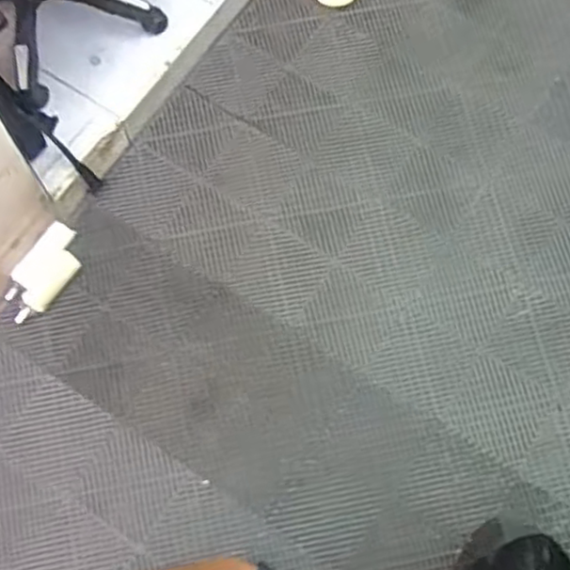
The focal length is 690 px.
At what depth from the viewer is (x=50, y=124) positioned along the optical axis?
66.21 inches

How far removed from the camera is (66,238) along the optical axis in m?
1.641

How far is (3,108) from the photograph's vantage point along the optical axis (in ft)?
5.333

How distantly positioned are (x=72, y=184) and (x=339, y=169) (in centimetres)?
65.1

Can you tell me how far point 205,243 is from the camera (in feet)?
5.519

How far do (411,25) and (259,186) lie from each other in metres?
0.612

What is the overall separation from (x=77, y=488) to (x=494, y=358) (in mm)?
980

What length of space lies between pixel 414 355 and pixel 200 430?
1.684 feet

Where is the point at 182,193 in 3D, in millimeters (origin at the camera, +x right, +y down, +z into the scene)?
(-254, -226, 1723)

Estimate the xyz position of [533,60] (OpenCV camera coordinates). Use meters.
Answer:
(0.649, -0.583, 1.889)

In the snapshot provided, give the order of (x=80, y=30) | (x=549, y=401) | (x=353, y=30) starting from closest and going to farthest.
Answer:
(x=549, y=401)
(x=80, y=30)
(x=353, y=30)

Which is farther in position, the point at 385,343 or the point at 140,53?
the point at 140,53

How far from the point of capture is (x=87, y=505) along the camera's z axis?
57.23 inches

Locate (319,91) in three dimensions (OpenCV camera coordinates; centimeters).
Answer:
(8.7, -49.6, 183.3)

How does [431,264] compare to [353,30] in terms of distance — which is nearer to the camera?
[431,264]

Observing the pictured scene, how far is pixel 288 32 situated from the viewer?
1873 mm

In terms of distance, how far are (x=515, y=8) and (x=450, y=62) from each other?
25.8 centimetres

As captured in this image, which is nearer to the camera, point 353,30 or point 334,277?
point 334,277

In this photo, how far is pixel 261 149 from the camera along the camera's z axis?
1.775 m

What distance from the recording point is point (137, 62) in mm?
1785

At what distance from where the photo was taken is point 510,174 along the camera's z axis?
1.749 metres

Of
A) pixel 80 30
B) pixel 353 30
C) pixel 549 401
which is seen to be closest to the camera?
pixel 549 401

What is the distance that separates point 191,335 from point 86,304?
0.263 metres
